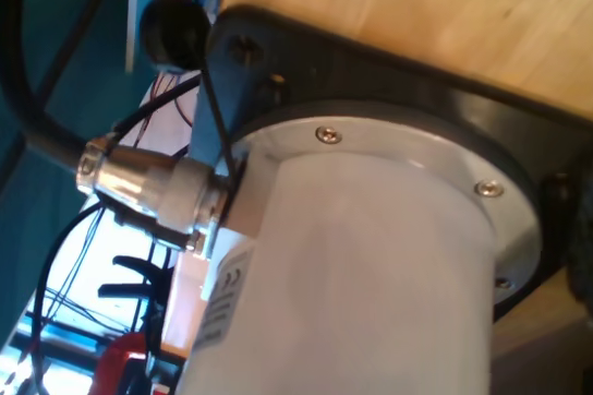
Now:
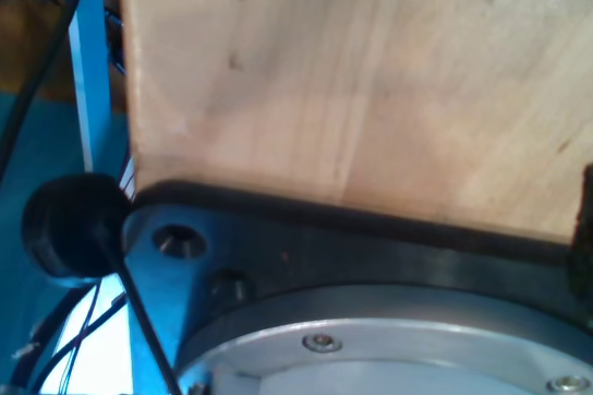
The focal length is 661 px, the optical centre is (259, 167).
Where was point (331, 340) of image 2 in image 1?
[335, 134]
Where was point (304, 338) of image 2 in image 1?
[317, 130]
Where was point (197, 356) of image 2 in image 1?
[241, 137]
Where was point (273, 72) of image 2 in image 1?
out of view
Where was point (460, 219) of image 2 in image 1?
[435, 61]
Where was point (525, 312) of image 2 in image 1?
[467, 132]
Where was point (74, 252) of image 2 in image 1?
[172, 47]
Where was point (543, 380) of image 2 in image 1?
[472, 183]
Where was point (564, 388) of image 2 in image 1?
[486, 193]
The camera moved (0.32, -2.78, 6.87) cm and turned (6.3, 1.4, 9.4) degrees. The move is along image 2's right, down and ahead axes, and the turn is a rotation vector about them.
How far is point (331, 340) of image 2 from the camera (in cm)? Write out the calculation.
In image 1: (335, 134)
Lens distortion: small
With the camera's turn undone = (335, 134) rotated by (-6.3, -1.4, -9.4) degrees = (318, 196)
Disparity in y = 196 − 340 = -144 px
Pixels from centre = 196 − 167 = 29 px
Depth = (focal length × move down − pixels from centre × move ahead) ÷ disparity = (661 × (-2.78) − 29 × 6.87) ÷ (-144) = (-1837.58 − 199.23) ÷ (-144) = -2036.81 ÷ (-144) = 14.1 cm
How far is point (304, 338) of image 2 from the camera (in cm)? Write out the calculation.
In image 1: (317, 130)
Lens distortion: small
With the camera's turn undone = (317, 130) rotated by (-6.3, -1.4, -9.4) degrees = (300, 195)
Disparity in y = 195 − 338 = -143 px
Pixels from centre = 195 − 167 = 28 px
Depth = (focal length × move down − pixels from centre × move ahead) ÷ disparity = (661 × (-2.78) − 28 × 6.87) ÷ (-143) = (-1837.58 − 192.36) ÷ (-143) = -2029.94 ÷ (-143) = 14.2 cm
